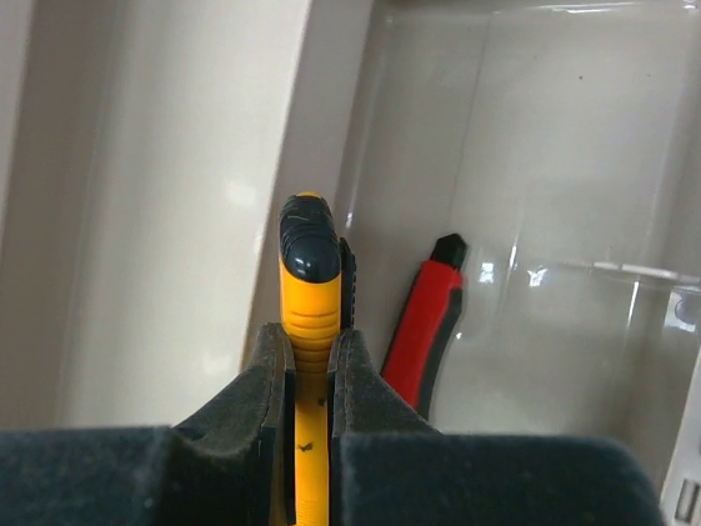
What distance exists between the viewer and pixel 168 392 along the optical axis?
0.225 meters

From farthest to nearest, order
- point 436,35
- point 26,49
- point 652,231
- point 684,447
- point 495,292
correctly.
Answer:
1. point 436,35
2. point 495,292
3. point 652,231
4. point 26,49
5. point 684,447

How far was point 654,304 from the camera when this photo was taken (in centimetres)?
24.7

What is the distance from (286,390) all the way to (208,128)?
0.519 ft

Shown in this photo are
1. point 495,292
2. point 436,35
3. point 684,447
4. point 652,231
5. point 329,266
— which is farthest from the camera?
point 436,35

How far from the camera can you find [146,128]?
0.238 m

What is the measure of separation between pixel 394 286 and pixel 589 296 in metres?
0.114

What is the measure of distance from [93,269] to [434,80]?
23.0cm

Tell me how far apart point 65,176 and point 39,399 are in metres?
0.114

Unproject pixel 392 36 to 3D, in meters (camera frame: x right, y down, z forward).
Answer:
(0.028, -0.152, 0.333)

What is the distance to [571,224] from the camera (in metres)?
0.273

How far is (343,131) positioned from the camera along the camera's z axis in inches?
7.93

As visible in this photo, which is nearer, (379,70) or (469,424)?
(469,424)

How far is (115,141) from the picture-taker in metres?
0.240

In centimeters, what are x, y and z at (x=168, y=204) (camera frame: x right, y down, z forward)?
(-8.6, -2.8, 23.0)

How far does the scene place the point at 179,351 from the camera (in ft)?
0.731

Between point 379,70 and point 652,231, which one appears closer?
point 652,231

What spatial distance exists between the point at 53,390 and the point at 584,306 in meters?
0.287

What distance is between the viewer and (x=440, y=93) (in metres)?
0.313

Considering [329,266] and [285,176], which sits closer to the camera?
[329,266]

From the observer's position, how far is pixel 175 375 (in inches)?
8.79

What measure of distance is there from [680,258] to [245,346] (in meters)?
0.219

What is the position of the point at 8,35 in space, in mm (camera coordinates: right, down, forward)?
(-143, -95, 203)
